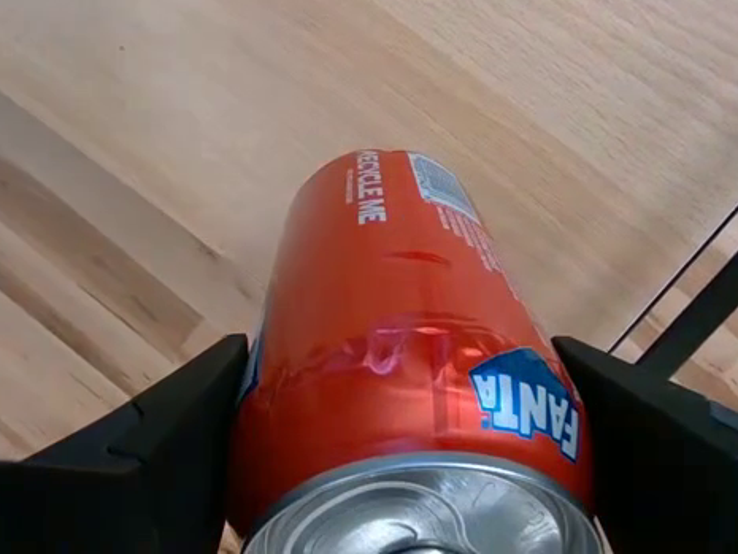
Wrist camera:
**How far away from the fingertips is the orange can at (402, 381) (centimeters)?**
The gap is 3.8 cm.

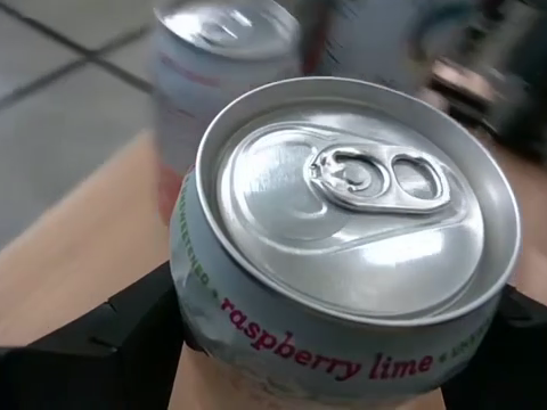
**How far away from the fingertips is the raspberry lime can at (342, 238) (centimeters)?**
The gap is 4.4 cm.

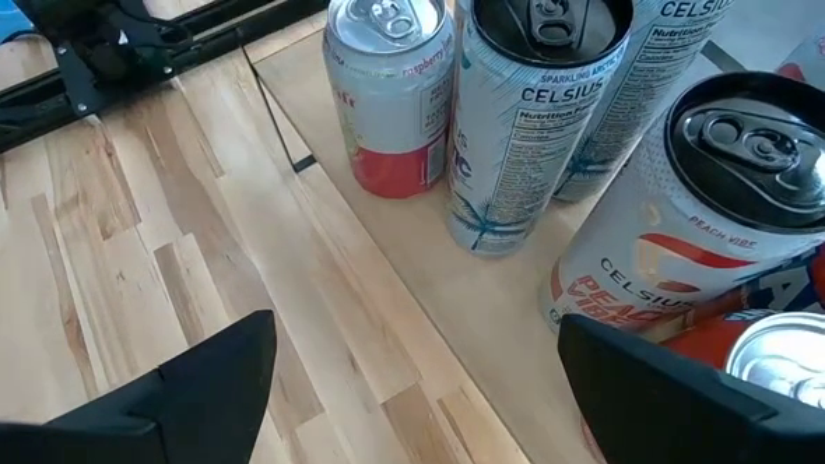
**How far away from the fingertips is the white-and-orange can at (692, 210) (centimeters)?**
The gap is 8.4 cm.

